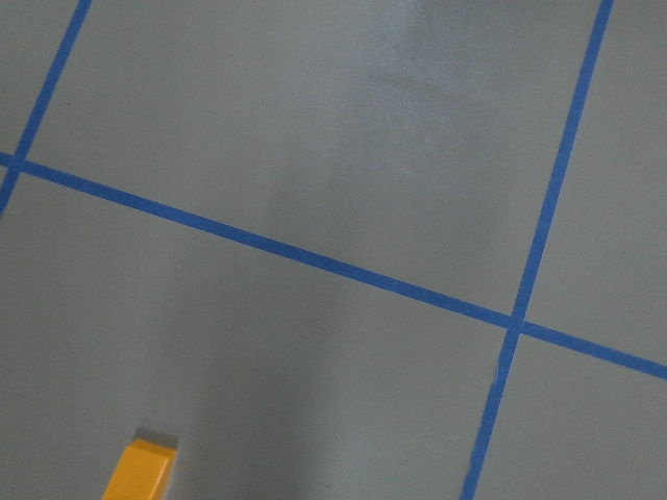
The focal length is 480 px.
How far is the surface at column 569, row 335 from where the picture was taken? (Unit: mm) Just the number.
360
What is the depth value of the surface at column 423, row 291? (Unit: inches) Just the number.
14.3
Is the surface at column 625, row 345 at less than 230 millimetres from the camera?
No
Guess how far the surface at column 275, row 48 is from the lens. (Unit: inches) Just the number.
15.1
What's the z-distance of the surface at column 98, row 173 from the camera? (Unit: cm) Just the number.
37.1
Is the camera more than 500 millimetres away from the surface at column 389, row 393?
No
